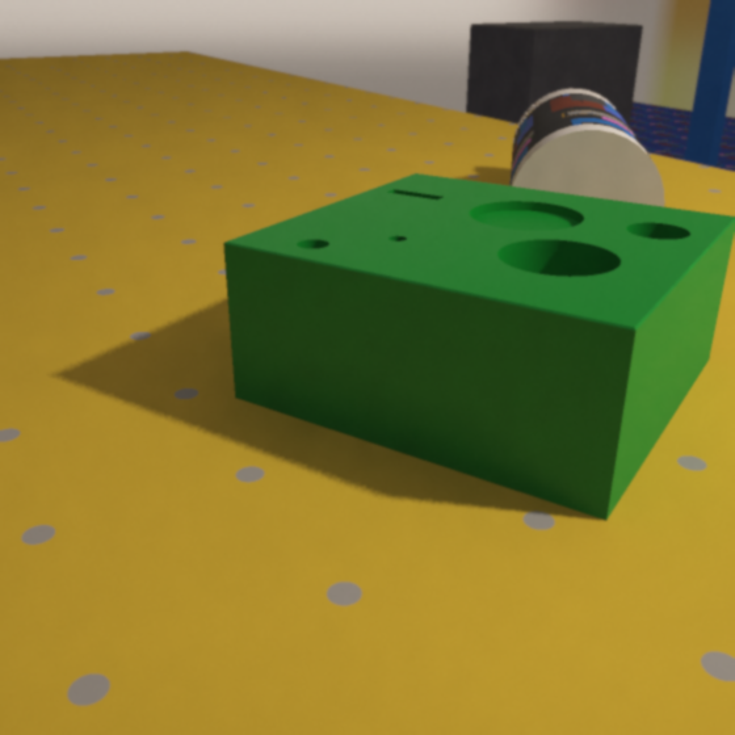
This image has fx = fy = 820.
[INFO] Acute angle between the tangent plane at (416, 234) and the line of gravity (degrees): 90
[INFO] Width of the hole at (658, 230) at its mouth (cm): 1.9
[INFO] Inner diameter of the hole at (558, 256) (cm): 3.3
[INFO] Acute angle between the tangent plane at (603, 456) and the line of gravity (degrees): 0
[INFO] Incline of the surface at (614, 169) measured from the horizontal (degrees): 90
